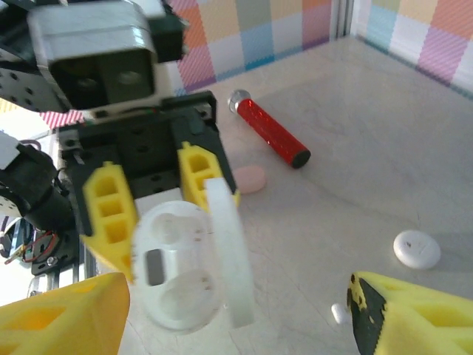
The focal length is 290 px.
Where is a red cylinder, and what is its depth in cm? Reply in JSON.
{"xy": [294, 153], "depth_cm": 46.4}
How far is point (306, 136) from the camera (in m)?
0.538
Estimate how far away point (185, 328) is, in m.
0.122
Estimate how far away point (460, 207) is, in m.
0.392
